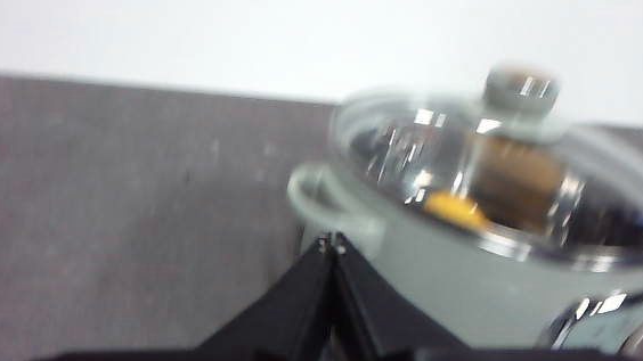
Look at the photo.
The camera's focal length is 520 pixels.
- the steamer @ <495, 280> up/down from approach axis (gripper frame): down by 8.4 centimetres
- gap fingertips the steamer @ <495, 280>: 15.8 centimetres
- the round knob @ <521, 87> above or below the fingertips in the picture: above
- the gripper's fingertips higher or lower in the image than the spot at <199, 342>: higher
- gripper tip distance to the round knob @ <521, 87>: 23.9 centimetres
